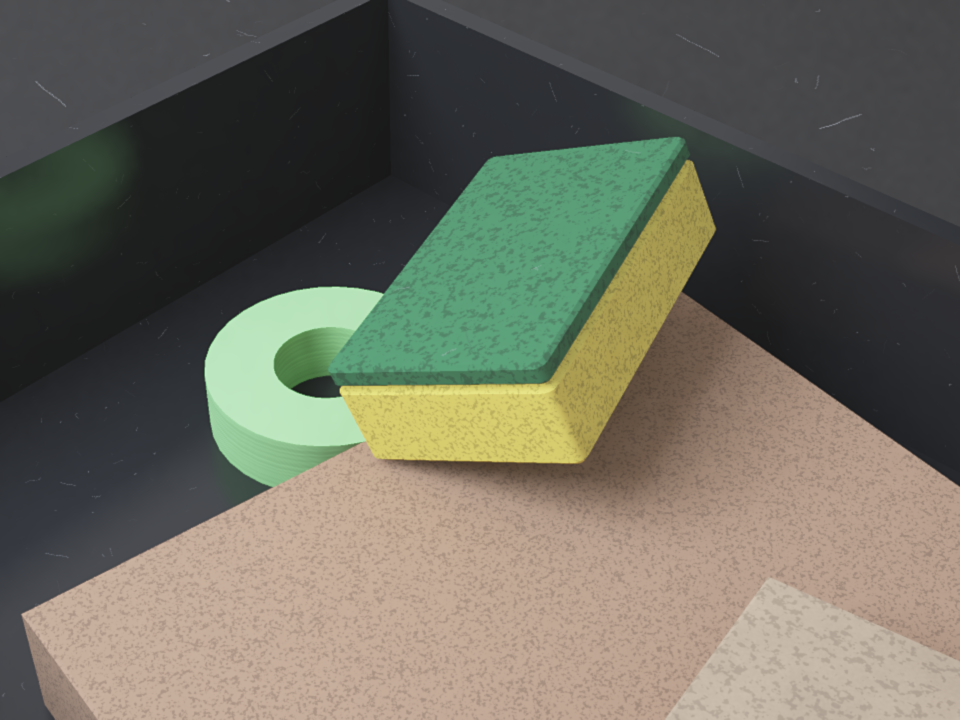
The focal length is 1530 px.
Operator: Give me the range from the camera to pixel (398, 572). I need it in meters. Leave out the unit.
Robot: 0.361
Operator: Give me the range from the camera to pixel (765, 175). I need it in meters. Leave out the unit.
Robot: 0.437
Operator: Give me the range from the camera to the sponge at pixel (528, 306). I need it in meters. Leave out the unit.
Robot: 0.362
Operator: Give me the range from the camera to pixel (690, 333). I need it in meters. Leave out the unit.
Robot: 0.432
Operator: Give me the range from the camera to pixel (54, 336). I need it in meters. Leave out the unit.
Robot: 0.460
